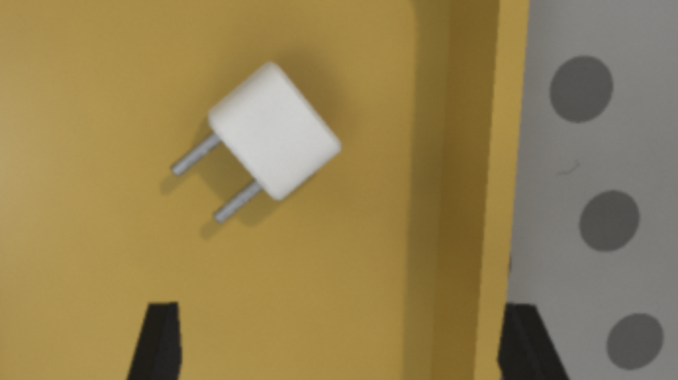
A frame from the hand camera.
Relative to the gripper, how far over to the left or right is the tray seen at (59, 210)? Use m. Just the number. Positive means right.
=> -0.08
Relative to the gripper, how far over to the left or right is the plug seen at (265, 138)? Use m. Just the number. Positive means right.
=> -0.02
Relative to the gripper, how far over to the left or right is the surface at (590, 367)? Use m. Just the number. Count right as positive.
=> 0.10
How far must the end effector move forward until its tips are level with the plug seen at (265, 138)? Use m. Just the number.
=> 0.07
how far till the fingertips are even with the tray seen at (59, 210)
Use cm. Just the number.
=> 7
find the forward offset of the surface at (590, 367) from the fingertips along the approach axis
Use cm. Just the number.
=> 9
